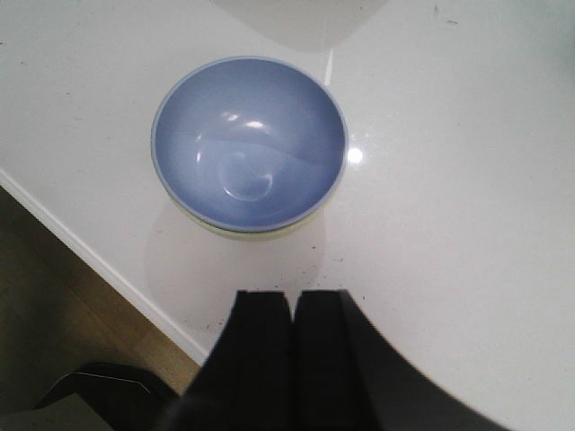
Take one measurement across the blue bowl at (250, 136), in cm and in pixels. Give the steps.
Real size ≈ 13.3 cm
Edge pixels: (152, 145), (346, 145)
Size in pixels = 346 - 152 = 194 px
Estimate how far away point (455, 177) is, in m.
0.378
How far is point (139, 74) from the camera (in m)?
0.419
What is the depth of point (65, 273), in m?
1.110
